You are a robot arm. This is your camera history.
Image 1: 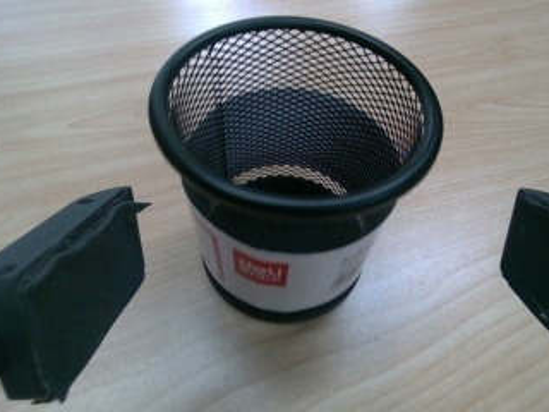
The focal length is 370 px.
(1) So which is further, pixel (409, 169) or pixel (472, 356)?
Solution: pixel (472, 356)
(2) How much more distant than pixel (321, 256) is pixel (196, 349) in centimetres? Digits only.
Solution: 4.6
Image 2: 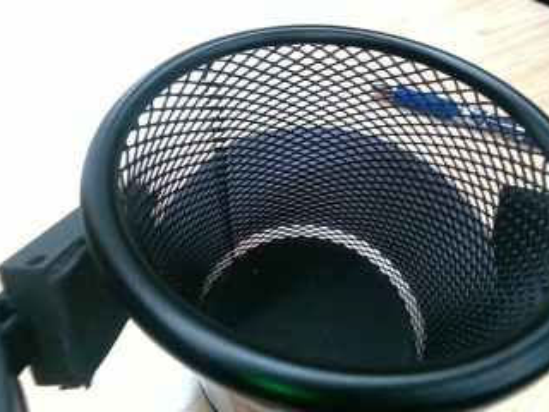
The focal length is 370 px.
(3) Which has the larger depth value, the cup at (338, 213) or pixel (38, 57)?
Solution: pixel (38, 57)
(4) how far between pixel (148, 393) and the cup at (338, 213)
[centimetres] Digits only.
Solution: 9.4
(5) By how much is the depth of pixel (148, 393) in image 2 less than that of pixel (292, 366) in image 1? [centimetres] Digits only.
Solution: 3.3
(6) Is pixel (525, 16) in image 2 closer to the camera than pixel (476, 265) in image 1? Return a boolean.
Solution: false
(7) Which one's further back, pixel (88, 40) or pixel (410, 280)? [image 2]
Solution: pixel (88, 40)
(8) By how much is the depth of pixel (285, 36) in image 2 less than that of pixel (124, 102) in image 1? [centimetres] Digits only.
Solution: 15.3
